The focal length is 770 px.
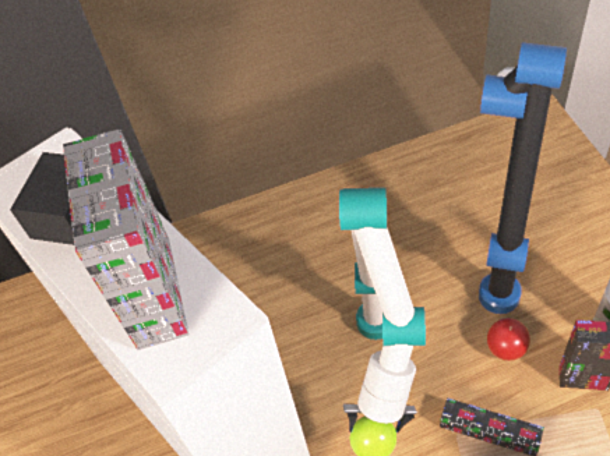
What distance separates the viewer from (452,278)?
1600 mm

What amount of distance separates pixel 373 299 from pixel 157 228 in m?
0.605

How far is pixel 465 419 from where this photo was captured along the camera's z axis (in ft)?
4.515

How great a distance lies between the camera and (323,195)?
176.8 centimetres

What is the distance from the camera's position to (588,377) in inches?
54.39

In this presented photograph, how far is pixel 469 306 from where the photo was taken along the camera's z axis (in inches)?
61.30

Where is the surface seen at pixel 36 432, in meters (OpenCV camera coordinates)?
(-0.511, 0.393, 1.504)

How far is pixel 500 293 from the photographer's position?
1.503 metres

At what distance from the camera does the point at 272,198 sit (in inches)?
70.05

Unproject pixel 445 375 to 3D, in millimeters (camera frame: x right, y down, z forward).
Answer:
(274, 288, 1473)

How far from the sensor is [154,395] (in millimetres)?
897

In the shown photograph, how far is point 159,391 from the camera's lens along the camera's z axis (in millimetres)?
900

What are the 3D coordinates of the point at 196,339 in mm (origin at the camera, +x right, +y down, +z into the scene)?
(-130, 135, 934)
